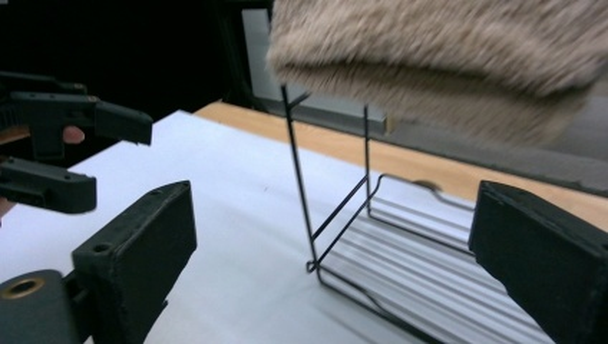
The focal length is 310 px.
Of the two, point 114,283 and the rack seen at 409,251, which is closest to the camera? -> point 114,283
Point 276,98 or point 562,326, which one's closer? -> point 562,326
what is distance of point 512,283 to the camera
A rough figure will do. -> about 8 centimetres
What distance is there between point 114,283 and the rack seen at 409,251? A rough figure will do. -> about 31 centimetres
